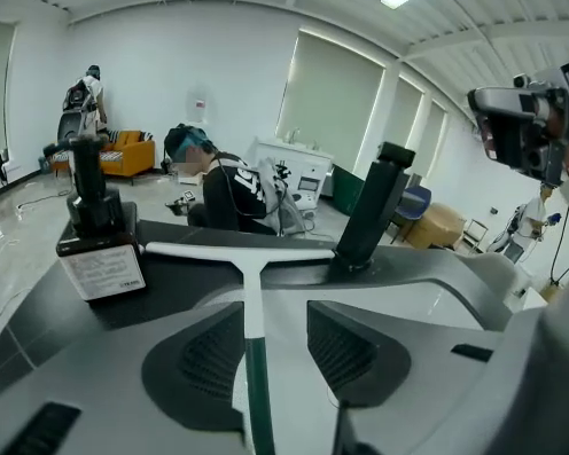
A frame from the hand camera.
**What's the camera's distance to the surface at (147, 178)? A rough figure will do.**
233 centimeters

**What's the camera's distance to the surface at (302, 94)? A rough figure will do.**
235 centimeters

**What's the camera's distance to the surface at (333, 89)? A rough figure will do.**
237 centimeters

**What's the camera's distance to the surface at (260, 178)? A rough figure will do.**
86 centimeters

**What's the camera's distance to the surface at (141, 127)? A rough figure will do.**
215 centimeters

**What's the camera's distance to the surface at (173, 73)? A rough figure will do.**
182 centimeters

